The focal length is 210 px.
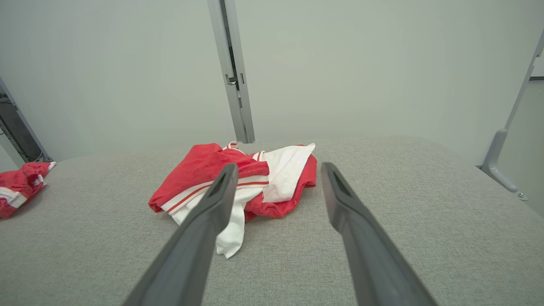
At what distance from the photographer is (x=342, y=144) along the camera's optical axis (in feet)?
1.585

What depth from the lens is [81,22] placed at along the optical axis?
0.687m

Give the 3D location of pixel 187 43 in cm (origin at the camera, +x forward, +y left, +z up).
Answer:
(70.0, 28.4, 37.1)

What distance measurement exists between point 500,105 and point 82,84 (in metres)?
1.563

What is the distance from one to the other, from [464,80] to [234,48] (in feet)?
2.574

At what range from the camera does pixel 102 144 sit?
0.921 meters

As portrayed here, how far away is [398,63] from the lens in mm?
678

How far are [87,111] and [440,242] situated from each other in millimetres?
1172

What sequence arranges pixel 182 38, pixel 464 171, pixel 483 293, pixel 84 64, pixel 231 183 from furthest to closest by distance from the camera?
pixel 84 64
pixel 182 38
pixel 464 171
pixel 483 293
pixel 231 183

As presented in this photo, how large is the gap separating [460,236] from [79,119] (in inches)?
49.15

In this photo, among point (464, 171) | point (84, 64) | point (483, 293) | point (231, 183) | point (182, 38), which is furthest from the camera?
point (84, 64)

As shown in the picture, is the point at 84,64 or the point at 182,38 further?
the point at 84,64

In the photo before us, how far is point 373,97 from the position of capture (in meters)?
0.738

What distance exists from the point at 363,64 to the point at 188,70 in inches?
23.74

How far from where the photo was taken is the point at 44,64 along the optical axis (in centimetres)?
76.4

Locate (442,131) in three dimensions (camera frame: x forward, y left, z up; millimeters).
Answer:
(776, -644, 79)

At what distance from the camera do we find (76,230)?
1.027 ft

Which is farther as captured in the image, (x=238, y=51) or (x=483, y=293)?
(x=238, y=51)

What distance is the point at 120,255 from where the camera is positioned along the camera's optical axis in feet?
0.882

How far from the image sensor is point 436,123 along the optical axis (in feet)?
2.501

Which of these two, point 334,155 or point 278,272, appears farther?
point 334,155

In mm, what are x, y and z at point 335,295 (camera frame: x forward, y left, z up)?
(209, -64, -144)

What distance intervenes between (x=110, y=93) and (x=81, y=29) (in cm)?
22.7
